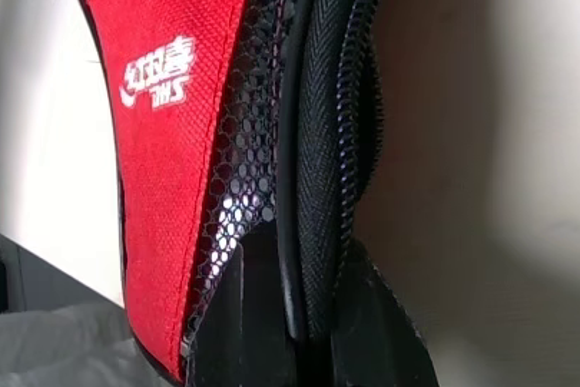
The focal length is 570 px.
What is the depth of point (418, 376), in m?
0.082
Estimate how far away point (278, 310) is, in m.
0.094
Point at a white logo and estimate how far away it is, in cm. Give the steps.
Pixel: (162, 72)
Opposite edges: (156, 49), (156, 108)
Size in the image = 108 - 49 = 59 px
Physical size ≈ 1.3 cm
Distance from the camera = focal length × physical size / size in the image = 570 × 1.3 / 59 = 12.6 cm
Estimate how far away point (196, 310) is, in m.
0.125
